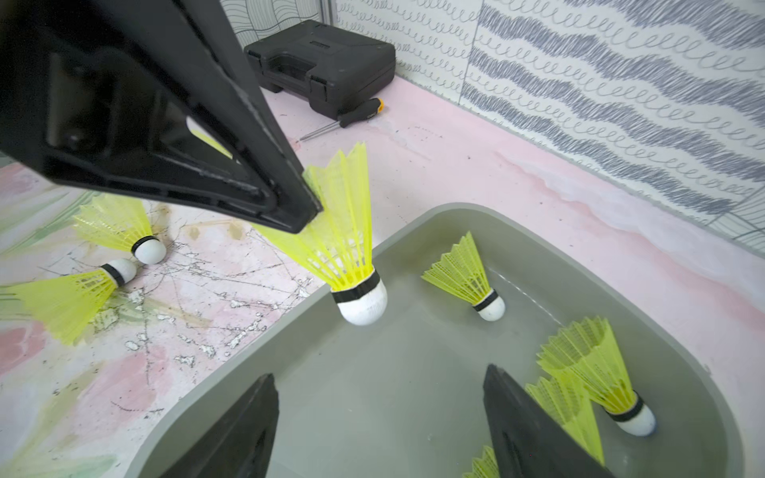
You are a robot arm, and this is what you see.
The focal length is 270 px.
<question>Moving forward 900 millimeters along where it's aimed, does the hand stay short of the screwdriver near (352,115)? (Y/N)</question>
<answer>N.</answer>
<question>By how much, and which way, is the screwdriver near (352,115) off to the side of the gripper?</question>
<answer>Approximately 5.0 centimeters left.</answer>
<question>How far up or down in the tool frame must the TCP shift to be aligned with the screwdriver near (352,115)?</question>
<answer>It's 5.3 centimeters up.</answer>
